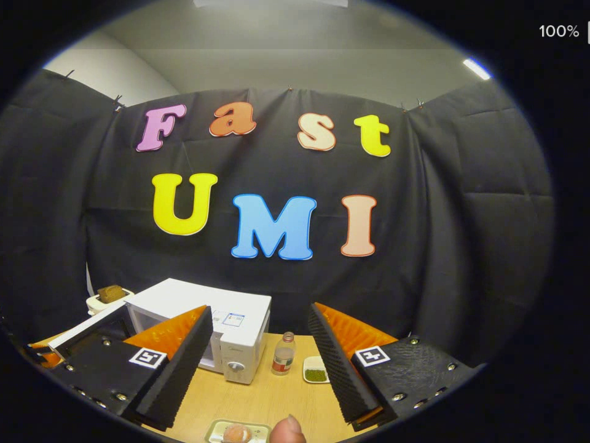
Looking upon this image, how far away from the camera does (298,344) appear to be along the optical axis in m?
0.601

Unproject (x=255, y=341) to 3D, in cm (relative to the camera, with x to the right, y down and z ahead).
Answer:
(-7.3, 29.6, 34.5)

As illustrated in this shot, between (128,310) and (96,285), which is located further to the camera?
(96,285)

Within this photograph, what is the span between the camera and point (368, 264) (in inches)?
29.53

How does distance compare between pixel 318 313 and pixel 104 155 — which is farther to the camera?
pixel 104 155

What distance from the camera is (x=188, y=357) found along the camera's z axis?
0.069 m

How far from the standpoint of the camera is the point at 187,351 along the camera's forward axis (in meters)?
0.070

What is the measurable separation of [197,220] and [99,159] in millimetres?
797

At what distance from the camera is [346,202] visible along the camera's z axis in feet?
2.477

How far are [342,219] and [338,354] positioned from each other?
2.283 feet

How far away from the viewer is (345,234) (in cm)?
74.8

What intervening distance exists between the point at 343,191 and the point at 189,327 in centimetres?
74.6

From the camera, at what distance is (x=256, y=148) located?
2.414 feet

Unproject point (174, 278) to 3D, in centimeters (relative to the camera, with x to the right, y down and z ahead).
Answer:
(-49.5, 27.5, 67.8)

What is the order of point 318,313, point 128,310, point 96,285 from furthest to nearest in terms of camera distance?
1. point 96,285
2. point 128,310
3. point 318,313

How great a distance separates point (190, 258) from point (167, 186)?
367 millimetres

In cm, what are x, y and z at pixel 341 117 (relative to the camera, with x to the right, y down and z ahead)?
(24.4, -55.5, 79.8)

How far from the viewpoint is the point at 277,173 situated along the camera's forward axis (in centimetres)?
73.8

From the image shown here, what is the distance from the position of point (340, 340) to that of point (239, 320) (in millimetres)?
406

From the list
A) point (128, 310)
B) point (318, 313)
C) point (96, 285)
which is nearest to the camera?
point (318, 313)

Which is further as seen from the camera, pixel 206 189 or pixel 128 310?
pixel 206 189

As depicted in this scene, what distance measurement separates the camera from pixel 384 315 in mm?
740

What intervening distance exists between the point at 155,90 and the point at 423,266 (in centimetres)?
273.9
